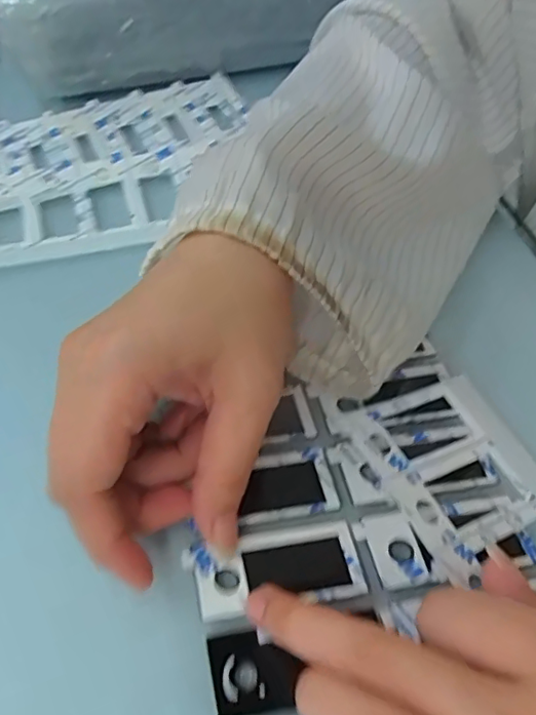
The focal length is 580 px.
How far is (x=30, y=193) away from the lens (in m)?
0.326

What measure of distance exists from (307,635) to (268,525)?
0.054 meters

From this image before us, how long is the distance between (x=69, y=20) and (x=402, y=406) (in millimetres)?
299

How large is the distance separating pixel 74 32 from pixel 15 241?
143 millimetres

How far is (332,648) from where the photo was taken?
0.512 ft

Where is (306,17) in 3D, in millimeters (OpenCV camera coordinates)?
(20, -213, 408)

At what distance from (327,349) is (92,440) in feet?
0.422

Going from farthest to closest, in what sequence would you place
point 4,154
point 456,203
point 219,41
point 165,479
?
1. point 219,41
2. point 4,154
3. point 456,203
4. point 165,479

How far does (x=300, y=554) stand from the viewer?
0.687ft

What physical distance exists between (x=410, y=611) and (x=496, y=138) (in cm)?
23.6

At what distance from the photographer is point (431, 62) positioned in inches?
12.04

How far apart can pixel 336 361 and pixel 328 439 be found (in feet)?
0.133

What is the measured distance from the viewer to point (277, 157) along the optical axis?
0.220 metres

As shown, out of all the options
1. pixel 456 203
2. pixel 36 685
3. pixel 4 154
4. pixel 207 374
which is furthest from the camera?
pixel 36 685

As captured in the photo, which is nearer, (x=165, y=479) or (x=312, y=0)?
(x=165, y=479)

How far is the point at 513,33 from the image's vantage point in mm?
292

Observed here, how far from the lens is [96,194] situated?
0.332m

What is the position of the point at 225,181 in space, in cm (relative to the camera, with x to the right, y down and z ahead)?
(-1.7, -6.0, 21.4)

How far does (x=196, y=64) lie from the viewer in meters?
0.400

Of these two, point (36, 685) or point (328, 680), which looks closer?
point (328, 680)

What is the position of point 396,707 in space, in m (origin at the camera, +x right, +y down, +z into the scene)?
(0.031, 0.085, 0.135)

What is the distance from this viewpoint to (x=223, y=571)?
0.663 ft

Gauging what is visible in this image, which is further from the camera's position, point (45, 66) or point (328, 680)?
point (45, 66)
